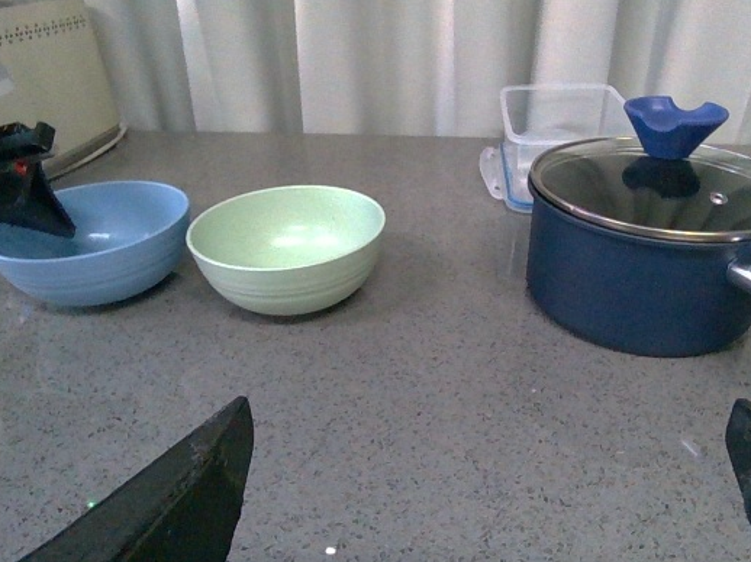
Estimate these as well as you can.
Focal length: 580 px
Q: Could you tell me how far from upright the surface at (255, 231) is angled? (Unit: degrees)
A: about 26 degrees
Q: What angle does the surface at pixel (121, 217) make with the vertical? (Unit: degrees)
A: about 24 degrees
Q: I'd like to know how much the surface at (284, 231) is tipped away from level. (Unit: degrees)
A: about 61 degrees
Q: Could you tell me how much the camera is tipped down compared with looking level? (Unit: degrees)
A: about 31 degrees
